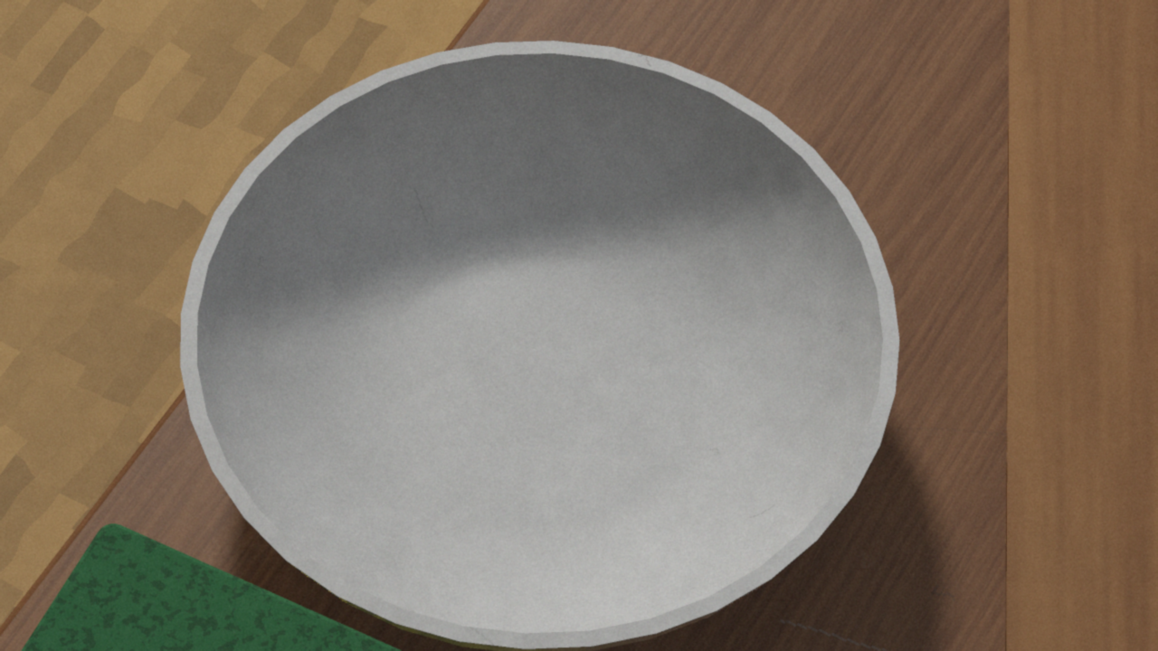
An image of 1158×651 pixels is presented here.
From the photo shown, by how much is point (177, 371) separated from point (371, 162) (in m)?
0.91

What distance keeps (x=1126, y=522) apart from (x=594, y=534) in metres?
0.10

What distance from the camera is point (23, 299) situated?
152.7 cm

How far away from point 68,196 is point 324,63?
0.483 feet

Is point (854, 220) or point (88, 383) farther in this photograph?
point (88, 383)

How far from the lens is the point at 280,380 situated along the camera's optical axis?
1.960 ft

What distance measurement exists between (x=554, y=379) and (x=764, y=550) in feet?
0.20

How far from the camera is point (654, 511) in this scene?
0.59 meters

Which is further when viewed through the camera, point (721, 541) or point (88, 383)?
point (88, 383)

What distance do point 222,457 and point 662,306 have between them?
9.9 centimetres

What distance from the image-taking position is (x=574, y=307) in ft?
2.02

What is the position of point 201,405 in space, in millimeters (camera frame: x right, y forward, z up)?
(-68, 571, -14)

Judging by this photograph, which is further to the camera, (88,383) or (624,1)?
(88,383)

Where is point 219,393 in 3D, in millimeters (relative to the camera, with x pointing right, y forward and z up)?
(-66, 581, -12)

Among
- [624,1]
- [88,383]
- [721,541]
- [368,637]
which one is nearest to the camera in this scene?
[368,637]

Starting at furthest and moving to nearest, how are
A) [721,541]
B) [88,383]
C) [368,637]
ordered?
[88,383] > [721,541] > [368,637]

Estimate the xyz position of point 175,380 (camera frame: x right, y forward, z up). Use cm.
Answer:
(-19.0, 150.4, -2.6)

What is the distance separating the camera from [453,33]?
5.308 ft

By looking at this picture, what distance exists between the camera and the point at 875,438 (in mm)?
569

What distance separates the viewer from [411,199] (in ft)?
2.03

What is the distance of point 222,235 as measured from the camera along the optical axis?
0.59 metres

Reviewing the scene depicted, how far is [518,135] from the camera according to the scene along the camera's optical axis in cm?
62.2

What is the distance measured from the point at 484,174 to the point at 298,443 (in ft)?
0.23
